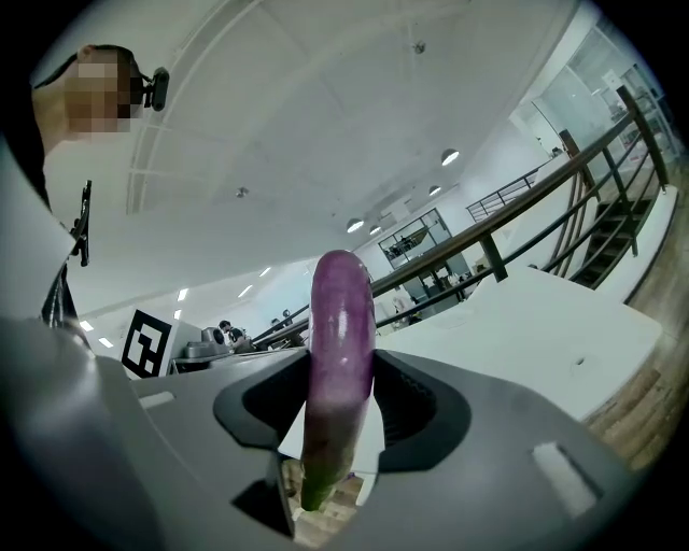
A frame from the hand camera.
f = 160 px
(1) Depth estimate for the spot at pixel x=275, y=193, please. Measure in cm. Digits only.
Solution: 299.1
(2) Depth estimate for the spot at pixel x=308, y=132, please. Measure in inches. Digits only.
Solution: 90.0
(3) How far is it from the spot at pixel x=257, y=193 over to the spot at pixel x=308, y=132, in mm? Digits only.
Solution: 1446
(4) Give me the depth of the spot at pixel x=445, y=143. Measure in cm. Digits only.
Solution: 403.1
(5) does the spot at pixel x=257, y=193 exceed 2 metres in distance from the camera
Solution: Yes.
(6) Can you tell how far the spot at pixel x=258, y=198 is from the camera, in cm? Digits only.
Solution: 283.4
